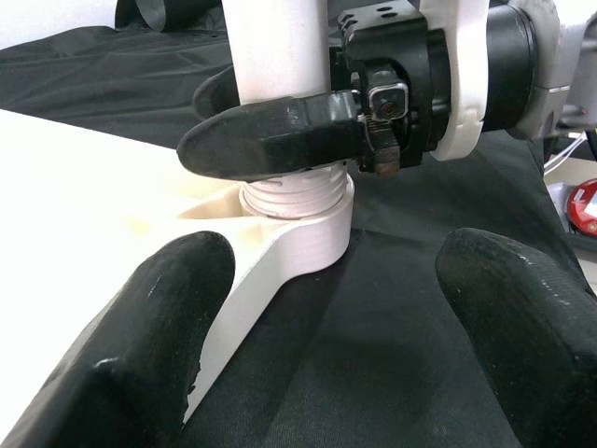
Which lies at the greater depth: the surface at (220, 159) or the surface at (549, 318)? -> The surface at (220, 159).
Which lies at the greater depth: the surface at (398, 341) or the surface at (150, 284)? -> The surface at (398, 341).
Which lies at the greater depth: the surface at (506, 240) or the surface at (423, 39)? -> The surface at (423, 39).
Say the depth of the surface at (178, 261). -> About 7.7 cm.
